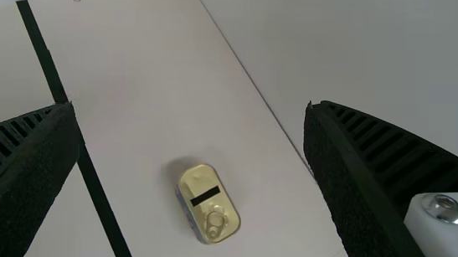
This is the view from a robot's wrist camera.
**Question:** how big is the tin lengthwise
a. 1075 mm
b. 222 mm
c. 101 mm
d. 489 mm
**Answer:** c.

**Question:** Compared to 100 mm, is the tin wider?
a. No
b. Yes
**Answer:** a.

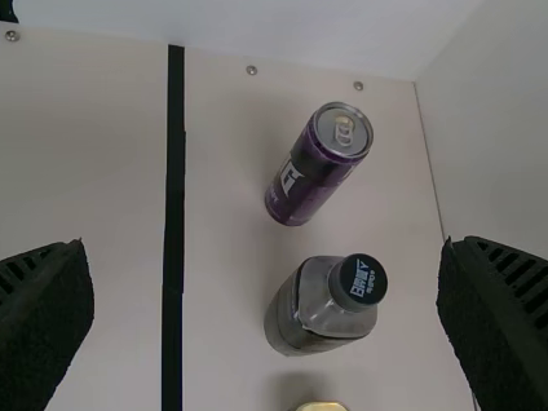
**Question:** Compared to 30 mm, is the can wider?
a. Yes
b. No
**Answer:** a.

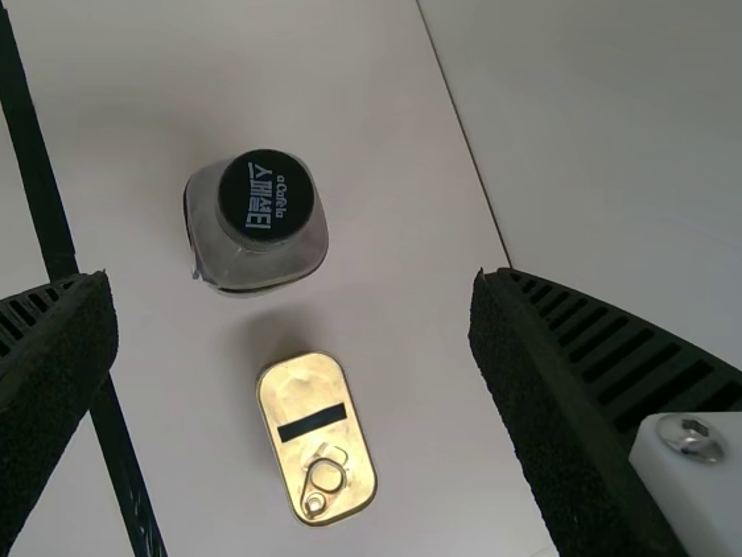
**Question:** Compared to 28 mm, is the SPAM tin wider?
a. No
b. Yes
**Answer:** b.

